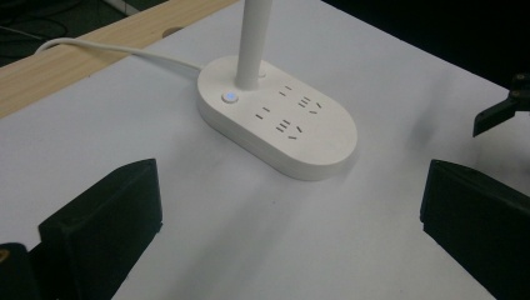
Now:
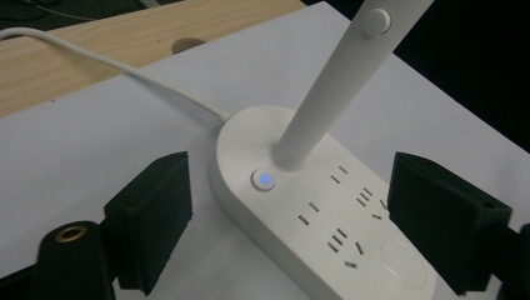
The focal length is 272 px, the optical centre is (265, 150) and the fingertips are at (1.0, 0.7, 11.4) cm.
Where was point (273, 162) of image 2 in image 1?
[236, 87]
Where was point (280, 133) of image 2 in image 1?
[236, 68]
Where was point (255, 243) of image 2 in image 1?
[230, 139]
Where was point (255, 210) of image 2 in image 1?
[225, 113]
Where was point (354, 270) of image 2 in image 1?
[294, 140]
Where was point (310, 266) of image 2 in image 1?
[264, 139]
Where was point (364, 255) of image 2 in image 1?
[302, 132]
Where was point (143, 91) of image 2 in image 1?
[145, 63]
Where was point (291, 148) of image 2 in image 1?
[242, 74]
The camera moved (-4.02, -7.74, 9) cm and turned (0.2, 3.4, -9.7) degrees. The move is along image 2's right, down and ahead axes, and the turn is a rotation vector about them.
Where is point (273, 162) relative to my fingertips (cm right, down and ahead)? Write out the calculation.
In image 1: (236, 87)
Lens distortion: small
Corrected for the turn = (236, 87) rotated by (-0.2, -3.4, 9.7) degrees = (231, 82)
Shift in y = 82 − 162 = -80 px
Pixels from centre = 82 − 150 = -68 px
Depth = (focal length × move down − pixels from centre × move ahead) / shift = (272 × (-7.74) − (-68) × 9) / (-80) = (-2105.28 − (-612)) / (-80) = -1493.28 / (-80) = 18.7 cm
Right of the camera = (x − centre x) × depth / focal length = (273 − 265) × 18.7 / 272 = 0.5 cm
Down from the camera = (y − centre y) × depth / focal length = (162 − 150) × 18.7 / 272 = 0.8 cm
Offset = (right, down, depth) − fingertips = (0.5, 0.8, 18.7) − (1.0, 0.7, 11.4) = (-0.5, 0.1, 7.3) cm
Between the fingers? no
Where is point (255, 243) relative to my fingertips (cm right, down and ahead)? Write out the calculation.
In image 1: (230, 139)
Lens distortion: small
Corrected for the turn = (230, 139) rotated by (-0.2, -3.4, 9.7) degrees = (216, 133)
Shift in y = 133 − 243 = -110 px
Pixels from centre = 133 − 150 = -17 px
Depth = (focal length × move down − pixels from centre × move ahead) / shift = (272 × (-7.74) − (-17) × 9) / (-110) = (-2105.28 − (-153)) / (-110) = -1952.28 / (-110) = 17.7 cm
Right of the camera = (x − centre x) × depth / focal length = (255 − 265) × 17.7 / 272 = -0.7 cm
Down from the camera = (y − centre y) × depth / focal length = (243 − 150) × 17.7 / 272 = 6.1 cm
Offset = (right, down, depth) − fingertips = (-0.7, 6.1, 17.7) − (1.0, 0.7, 11.4) = (-1.7, 5.4, 6.3) cm
Between the fingers? no
